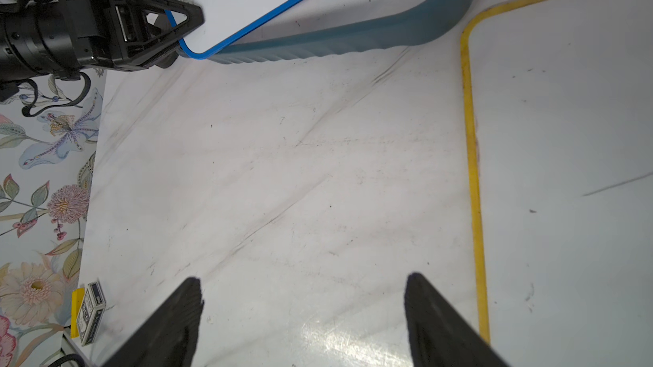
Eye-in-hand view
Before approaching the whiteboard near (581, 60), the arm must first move 18 centimetres to the right and 6 centimetres up.
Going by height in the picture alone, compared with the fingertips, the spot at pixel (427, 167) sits higher.
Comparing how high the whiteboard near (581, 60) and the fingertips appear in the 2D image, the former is higher.
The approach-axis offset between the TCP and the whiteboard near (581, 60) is 12 centimetres.
